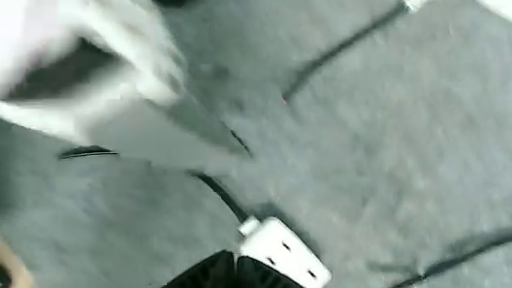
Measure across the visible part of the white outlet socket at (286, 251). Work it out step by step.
Actual span ≈ 5.9 cm
Opposite edges: (240, 226), (331, 275)
Span in the image = √((331 - 240)² + (275 - 226)²) = 103 px
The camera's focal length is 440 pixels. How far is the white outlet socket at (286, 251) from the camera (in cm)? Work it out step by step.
Distance = focal length · actual span / span in the image = 440 · 5.9 / 103 = 25.2 cm
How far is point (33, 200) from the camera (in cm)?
25.2
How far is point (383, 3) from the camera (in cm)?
30.2
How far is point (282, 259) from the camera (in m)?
0.244
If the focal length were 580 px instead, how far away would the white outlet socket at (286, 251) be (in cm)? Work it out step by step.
Distance = focal length · actual span / span in the image = 580 · 5.9 / 103 = 33.2 cm
